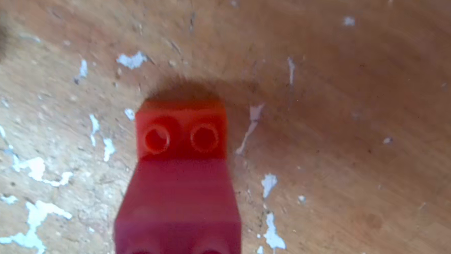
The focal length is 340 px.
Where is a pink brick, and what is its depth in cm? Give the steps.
Location: (177, 237)
Edge pixels: (116, 250), (240, 249)
Apparent size = sqrt((240 - 116)^2 + (250 - 249)^2) = 124 px
Physical size: about 3.0 cm
Distance from the camera = focal length * physical size / apparent size = 340 * 3.0 / 124 = 8.2 cm
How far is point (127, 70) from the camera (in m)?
0.13
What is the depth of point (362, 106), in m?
0.13
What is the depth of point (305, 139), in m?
0.14
